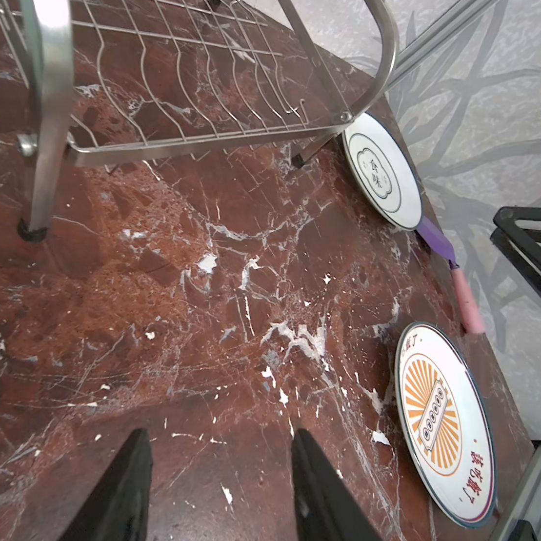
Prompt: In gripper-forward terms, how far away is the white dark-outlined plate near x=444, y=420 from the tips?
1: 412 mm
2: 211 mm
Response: 2: 211 mm

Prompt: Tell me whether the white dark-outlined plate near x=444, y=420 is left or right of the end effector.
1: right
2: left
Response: 1: right

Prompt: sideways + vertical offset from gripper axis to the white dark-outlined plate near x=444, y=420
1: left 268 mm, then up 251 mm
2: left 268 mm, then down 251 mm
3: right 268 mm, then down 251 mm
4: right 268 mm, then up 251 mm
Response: 3: right 268 mm, then down 251 mm

